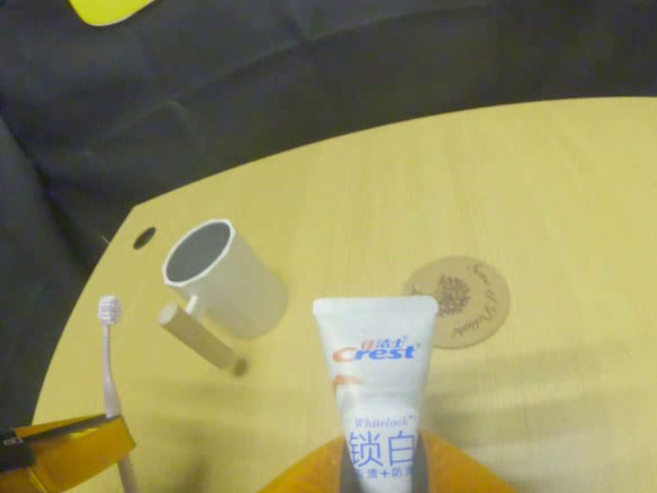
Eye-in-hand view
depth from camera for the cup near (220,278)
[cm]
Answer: Roughly 28.6 cm
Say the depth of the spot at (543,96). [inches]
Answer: Roughly 18.9 in
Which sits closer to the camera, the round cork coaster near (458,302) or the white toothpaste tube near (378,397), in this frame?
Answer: The white toothpaste tube
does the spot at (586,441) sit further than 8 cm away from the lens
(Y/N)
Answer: Y
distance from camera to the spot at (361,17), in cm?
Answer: Roughly 46.9 cm
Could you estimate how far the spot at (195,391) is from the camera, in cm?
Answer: Roughly 32.2 cm
